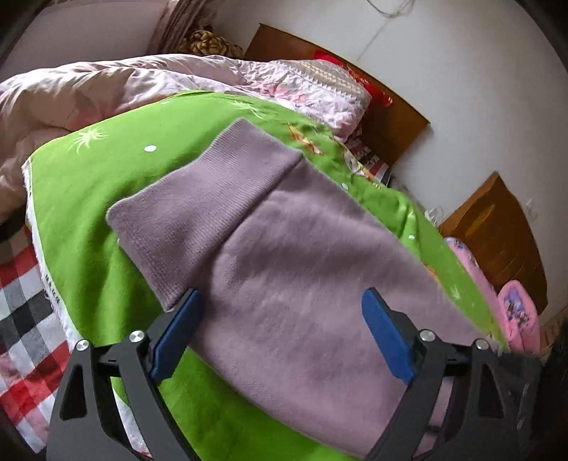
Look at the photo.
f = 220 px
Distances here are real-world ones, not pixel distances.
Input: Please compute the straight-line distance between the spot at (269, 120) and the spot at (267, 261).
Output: 20.0 cm
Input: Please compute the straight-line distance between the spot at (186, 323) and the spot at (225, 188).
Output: 8.4 cm
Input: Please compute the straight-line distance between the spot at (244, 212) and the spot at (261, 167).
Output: 4.0 cm
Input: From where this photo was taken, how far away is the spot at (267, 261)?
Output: 12.2 cm
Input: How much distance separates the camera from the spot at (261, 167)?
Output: 14.7 cm
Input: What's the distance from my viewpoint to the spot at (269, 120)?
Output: 24.8 cm
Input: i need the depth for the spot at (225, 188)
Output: 13.3 cm
